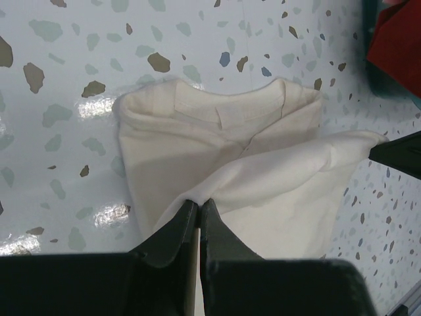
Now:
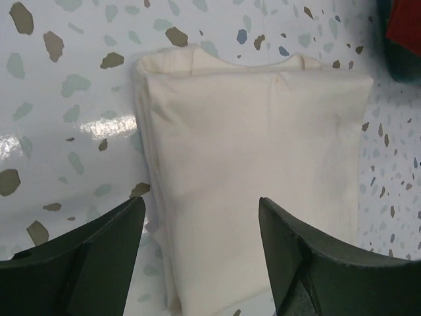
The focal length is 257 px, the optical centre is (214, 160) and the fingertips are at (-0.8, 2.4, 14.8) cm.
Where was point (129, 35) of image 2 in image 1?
[111, 63]
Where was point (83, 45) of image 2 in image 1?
[64, 75]
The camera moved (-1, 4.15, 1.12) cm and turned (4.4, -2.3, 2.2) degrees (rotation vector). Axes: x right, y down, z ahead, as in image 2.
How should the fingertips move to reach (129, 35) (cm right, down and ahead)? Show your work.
Same point in image 1: (111, 63)
Lens distortion: small
With the camera's turn undone = (111, 63) rotated by (-4.4, 2.3, -2.2) degrees = (122, 90)
Shift in y = 90 − 35 = 55 px
Pixels from centre = 90 − 160 = -70 px
Depth = (focal length × move down − pixels from centre × move ahead) ÷ shift = (257 × 4.15 − (-70) × 1.12) ÷ 55 = (1066.55 − (-78.4)) ÷ 55 = 1144.95 ÷ 55 = 20.8 cm
Right of the camera ≈ -7.0 cm
Down from the camera ≈ -10.3 cm
Offset = (right, down, depth) − fingertips = (-7.0, -10.3, 20.8) − (-0.8, 2.4, 14.8) = (-6.2, -12.7, 6.0) cm
Between the fingers? no
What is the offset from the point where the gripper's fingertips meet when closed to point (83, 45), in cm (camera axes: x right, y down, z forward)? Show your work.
Same point in image 1: (64, 75)
Lens distortion: small
With the camera's turn undone = (64, 75) rotated by (-4.4, 2.3, -2.2) degrees = (78, 103)
Shift in y = 103 − 45 = 58 px
Pixels from centre = 103 − 160 = -57 px
Depth = (focal length × move down − pixels from centre × move ahead) ÷ shift = (257 × 4.15 − (-57) × 1.12) ÷ 58 = (1066.55 − (-63.84)) ÷ 58 = 1130.39 ÷ 58 = 19.5 cm
Right of the camera ≈ -10.1 cm
Down from the camera ≈ -8.8 cm
Offset = (right, down, depth) − fingertips = (-10.1, -8.8, 19.5) − (-0.8, 2.4, 14.8) = (-9.3, -11.2, 4.7) cm
Between the fingers? no
